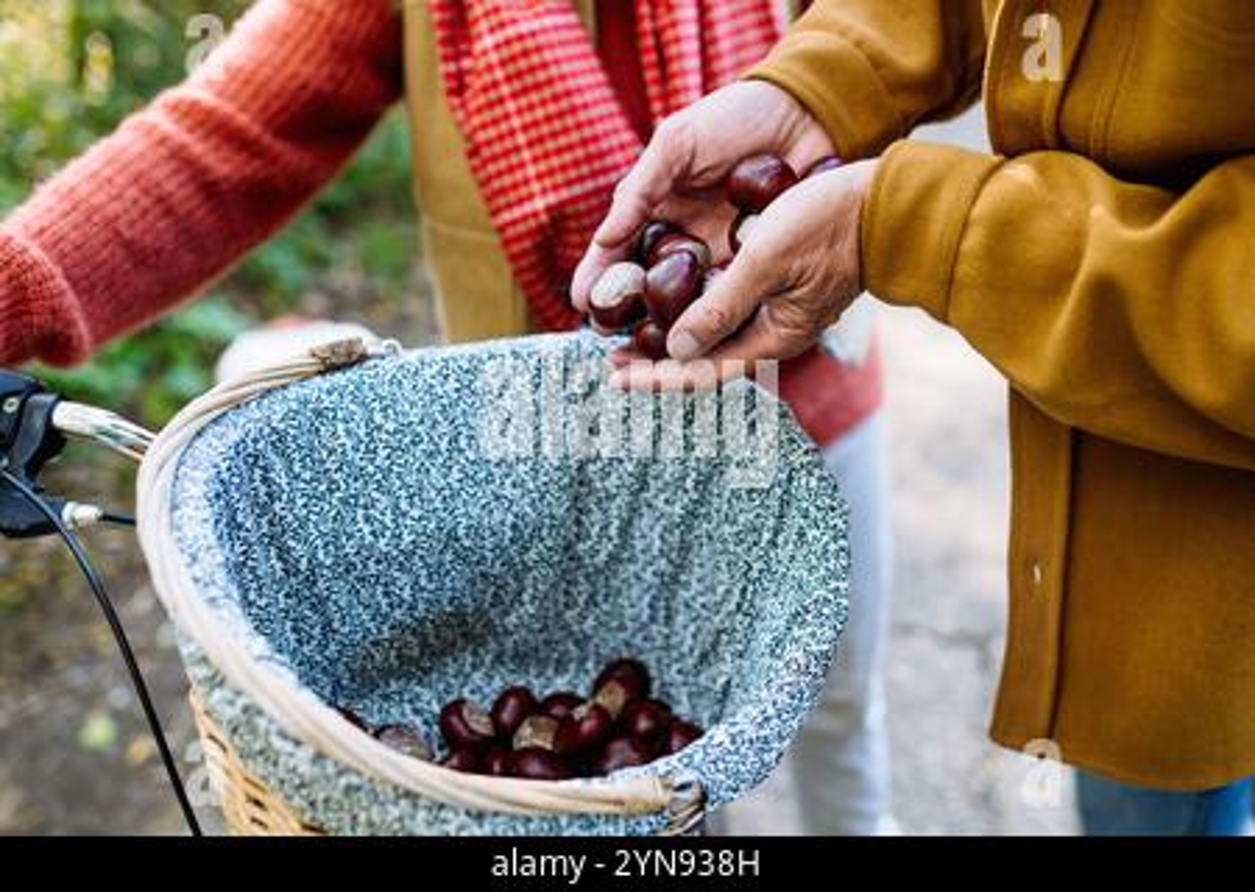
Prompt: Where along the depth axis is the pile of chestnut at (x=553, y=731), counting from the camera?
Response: Its depth is about 117.6 cm.

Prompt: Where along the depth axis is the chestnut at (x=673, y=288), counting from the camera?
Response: Its depth is about 109.1 cm.

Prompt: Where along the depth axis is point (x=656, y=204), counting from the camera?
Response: Its depth is about 115.8 cm.

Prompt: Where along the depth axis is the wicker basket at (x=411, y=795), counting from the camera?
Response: Its depth is about 88.0 cm.

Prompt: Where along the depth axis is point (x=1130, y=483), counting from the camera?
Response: Its depth is about 108.5 cm.

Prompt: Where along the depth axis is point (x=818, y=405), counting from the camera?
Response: Its depth is about 140.5 cm.

